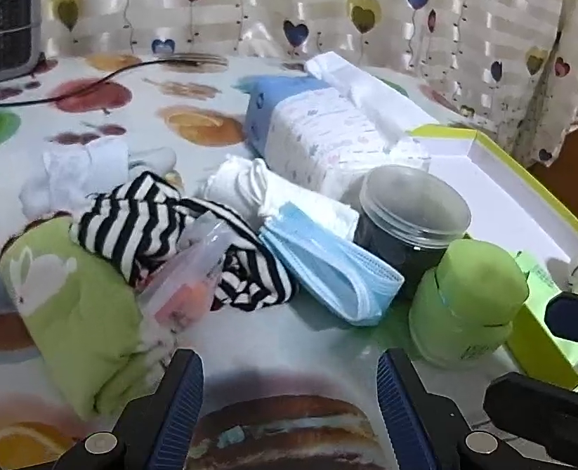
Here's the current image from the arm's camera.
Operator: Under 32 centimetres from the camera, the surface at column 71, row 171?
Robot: yes
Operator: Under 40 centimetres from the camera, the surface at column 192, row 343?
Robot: yes
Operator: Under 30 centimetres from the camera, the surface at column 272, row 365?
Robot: yes
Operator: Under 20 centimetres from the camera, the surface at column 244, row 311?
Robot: no
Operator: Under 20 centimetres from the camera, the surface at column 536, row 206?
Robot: no
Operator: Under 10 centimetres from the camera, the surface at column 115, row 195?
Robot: no
